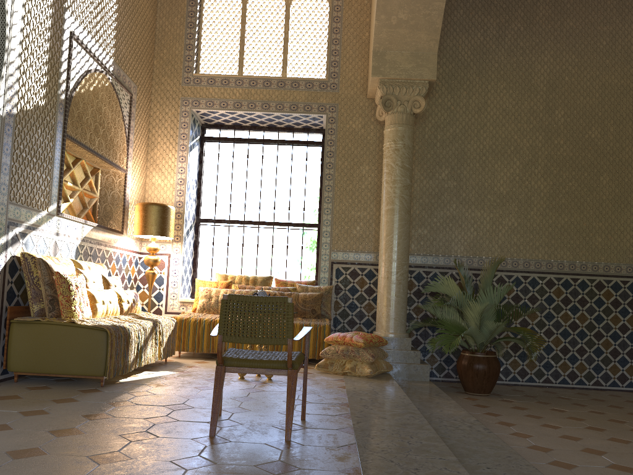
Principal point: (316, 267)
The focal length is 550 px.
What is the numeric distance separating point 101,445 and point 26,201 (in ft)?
13.3

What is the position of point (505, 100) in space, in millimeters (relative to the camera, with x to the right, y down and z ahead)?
(3891, -3440, 11241)

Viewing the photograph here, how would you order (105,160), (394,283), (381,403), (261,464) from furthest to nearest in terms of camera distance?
1. (394,283)
2. (105,160)
3. (381,403)
4. (261,464)

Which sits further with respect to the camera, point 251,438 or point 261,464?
point 251,438

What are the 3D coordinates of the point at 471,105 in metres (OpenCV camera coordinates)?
(3.18, -3.34, 11.25)

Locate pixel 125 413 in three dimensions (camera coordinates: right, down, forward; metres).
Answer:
(-1.85, 1.41, 5.29)

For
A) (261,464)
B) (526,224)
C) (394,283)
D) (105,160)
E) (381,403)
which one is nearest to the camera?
(261,464)

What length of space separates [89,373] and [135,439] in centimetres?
245

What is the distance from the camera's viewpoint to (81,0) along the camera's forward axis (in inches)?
321

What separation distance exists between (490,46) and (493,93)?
1.00 m

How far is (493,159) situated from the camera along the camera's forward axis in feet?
36.7

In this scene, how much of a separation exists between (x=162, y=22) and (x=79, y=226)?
5464mm

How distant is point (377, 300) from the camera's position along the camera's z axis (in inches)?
410

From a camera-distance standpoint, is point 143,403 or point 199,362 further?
point 199,362

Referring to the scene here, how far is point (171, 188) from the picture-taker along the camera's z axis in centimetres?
1131

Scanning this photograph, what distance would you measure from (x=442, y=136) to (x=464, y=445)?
7.40 m

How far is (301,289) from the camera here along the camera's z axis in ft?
35.1

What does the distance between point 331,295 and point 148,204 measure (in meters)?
3.86

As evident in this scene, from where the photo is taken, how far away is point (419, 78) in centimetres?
1018

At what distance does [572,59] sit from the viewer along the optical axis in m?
11.3

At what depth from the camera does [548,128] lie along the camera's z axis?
11.2 metres

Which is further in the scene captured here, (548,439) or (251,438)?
(548,439)

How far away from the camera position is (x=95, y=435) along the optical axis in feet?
14.7
